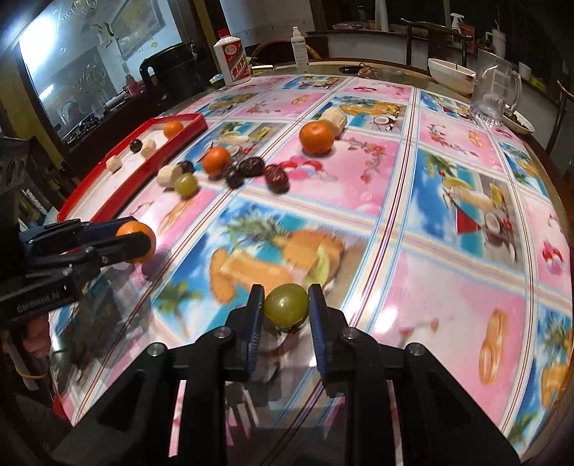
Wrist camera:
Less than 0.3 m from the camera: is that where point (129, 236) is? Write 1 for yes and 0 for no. 1
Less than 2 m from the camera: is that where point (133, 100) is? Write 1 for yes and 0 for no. 1
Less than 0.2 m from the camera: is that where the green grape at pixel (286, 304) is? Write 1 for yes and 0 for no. 1
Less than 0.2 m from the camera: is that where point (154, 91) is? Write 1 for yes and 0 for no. 0
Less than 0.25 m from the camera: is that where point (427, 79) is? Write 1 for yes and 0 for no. 0
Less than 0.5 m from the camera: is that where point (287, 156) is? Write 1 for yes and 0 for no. 1
